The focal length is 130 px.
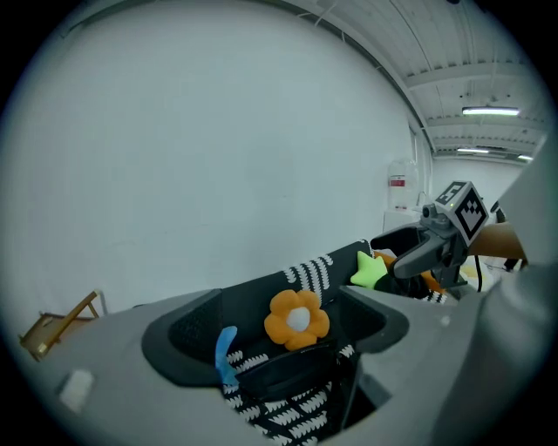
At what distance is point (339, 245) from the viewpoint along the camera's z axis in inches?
31.94

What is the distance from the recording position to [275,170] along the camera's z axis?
0.538 metres

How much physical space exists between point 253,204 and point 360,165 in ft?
2.592

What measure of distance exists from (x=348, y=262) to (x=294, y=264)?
36.9 cm

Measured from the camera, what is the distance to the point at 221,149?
0.429m

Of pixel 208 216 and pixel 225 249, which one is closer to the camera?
pixel 208 216

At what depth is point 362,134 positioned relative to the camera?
0.755 meters

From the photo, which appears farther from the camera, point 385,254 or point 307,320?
point 385,254

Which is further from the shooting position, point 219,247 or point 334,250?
point 334,250

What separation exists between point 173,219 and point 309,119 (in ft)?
2.497

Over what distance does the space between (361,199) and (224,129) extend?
3.012ft

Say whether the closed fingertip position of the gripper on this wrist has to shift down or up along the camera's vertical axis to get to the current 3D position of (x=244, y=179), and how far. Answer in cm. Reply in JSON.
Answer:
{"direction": "up", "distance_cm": 22.9}

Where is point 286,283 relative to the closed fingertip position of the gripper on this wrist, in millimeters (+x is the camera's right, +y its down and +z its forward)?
(22, 225, 478)

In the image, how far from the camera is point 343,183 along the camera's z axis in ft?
2.400

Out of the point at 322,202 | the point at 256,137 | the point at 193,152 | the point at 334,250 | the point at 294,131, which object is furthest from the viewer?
the point at 334,250

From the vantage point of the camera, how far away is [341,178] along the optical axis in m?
0.718

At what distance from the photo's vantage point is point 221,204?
1.531ft

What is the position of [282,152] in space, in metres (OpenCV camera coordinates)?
(0.009, -0.316, 0.537)

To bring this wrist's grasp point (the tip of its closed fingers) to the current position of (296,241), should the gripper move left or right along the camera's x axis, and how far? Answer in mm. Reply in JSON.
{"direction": "right", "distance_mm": 72}

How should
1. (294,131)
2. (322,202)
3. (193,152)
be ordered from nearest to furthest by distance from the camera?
(193,152)
(294,131)
(322,202)

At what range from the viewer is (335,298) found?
0.695 metres

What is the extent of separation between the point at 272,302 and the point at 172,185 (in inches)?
23.76

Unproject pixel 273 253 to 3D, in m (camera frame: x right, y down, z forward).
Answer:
(-0.031, 0.137, 0.603)

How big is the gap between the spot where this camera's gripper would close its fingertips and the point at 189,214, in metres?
0.464

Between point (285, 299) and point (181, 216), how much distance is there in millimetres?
526

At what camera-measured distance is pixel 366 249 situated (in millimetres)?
855

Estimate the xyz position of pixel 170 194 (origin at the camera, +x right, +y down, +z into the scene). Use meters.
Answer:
(-0.383, -0.105, 0.376)
